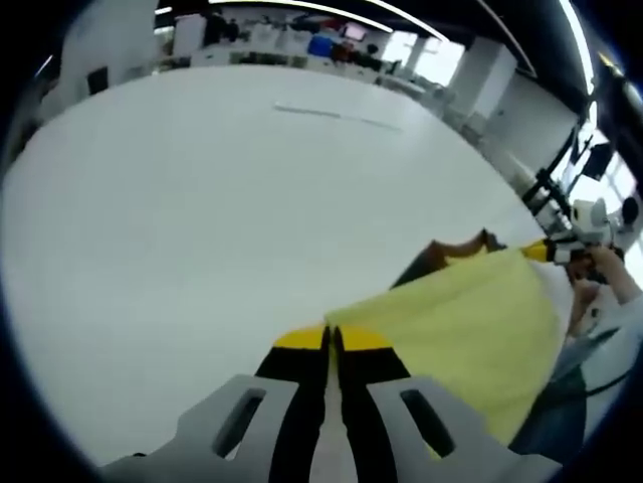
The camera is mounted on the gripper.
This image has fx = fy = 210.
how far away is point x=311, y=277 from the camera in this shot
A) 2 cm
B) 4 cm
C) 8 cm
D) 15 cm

D

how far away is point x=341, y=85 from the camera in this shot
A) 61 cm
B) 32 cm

A

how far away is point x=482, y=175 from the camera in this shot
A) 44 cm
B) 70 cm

A

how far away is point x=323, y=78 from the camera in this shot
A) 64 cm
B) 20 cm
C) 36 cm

A

